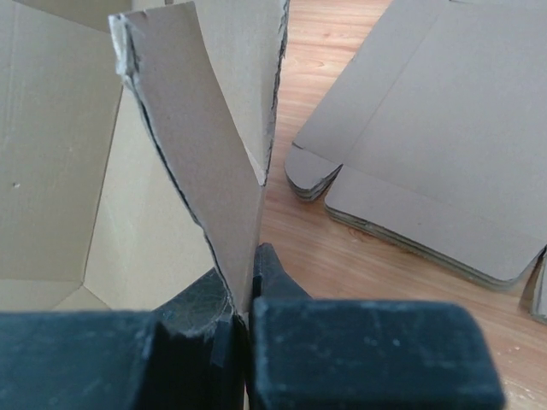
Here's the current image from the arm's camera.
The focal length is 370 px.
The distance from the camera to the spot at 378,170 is 35cm.
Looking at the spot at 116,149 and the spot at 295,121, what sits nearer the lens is the spot at 116,149.
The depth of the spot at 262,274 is 10cm.
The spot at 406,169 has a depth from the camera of 34cm.
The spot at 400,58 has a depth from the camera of 41cm.
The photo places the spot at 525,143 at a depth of 32cm.
